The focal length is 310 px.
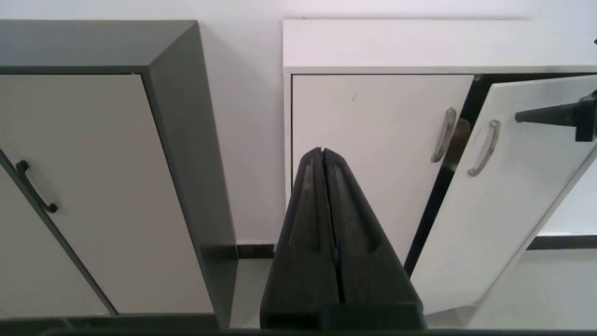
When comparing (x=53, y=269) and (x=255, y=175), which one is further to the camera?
(x=255, y=175)

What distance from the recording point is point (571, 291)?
975mm

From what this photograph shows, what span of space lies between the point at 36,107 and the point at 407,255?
0.67 m

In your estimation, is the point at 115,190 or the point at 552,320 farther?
the point at 552,320

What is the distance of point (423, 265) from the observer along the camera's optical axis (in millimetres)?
653

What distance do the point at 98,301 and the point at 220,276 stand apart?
27.6 centimetres

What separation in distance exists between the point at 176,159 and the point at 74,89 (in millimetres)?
151

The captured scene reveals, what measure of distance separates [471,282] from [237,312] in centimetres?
63.3

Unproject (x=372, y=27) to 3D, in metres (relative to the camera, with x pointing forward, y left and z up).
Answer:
(0.542, -0.135, 0.254)

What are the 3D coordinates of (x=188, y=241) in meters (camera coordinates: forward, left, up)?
(0.572, 0.198, -0.128)

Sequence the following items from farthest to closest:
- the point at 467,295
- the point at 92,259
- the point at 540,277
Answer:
the point at 540,277 → the point at 467,295 → the point at 92,259

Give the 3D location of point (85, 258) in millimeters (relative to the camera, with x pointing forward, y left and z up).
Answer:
(603, 411, -168)

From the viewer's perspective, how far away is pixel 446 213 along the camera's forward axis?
54.8 cm

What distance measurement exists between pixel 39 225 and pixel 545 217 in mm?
905

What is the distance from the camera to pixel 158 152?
438mm

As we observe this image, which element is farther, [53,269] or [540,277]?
[540,277]

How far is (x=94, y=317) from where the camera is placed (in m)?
0.77

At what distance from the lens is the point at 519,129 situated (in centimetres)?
44.2

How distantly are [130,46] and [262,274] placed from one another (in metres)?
0.77

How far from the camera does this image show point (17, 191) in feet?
1.60

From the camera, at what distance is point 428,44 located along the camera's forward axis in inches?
18.15

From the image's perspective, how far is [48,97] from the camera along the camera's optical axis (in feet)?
1.27

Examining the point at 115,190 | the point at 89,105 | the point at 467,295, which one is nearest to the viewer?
the point at 89,105
